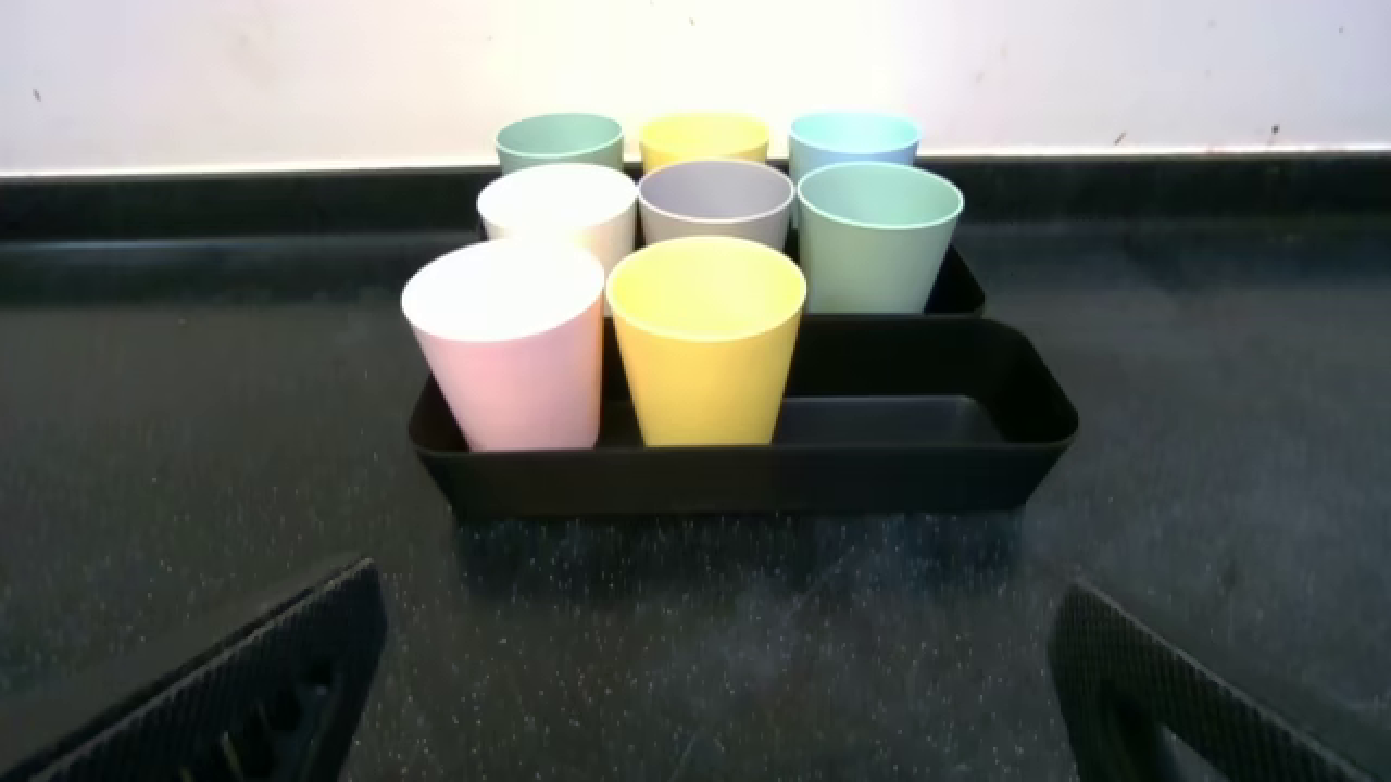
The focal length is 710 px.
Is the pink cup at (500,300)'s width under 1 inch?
No.
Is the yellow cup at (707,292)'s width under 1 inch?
No.
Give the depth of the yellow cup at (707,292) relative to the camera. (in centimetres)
29.9 centimetres.
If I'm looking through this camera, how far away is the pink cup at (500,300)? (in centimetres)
29.0 centimetres.
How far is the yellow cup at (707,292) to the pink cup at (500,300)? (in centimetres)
8.6 centimetres.
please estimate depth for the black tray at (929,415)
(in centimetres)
33.6 centimetres.
